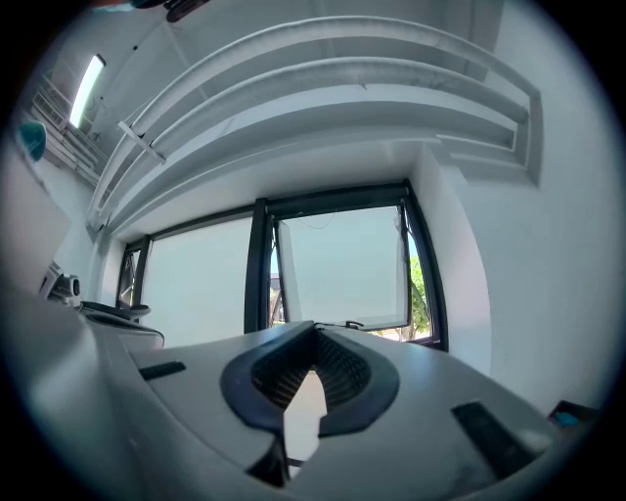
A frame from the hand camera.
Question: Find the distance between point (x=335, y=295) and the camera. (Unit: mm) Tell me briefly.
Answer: Roughly 913 millimetres from the viewpoint.

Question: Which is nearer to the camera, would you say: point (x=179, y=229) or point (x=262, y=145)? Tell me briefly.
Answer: Point (x=262, y=145), it seems.

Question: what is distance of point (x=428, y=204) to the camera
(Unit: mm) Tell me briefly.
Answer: Roughly 612 millimetres from the viewpoint.

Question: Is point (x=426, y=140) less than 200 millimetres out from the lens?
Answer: no

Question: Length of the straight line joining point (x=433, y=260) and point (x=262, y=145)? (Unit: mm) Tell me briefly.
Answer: 1079 millimetres

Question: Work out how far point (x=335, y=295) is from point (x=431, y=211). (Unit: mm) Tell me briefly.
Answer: About 720 millimetres, straight-line.

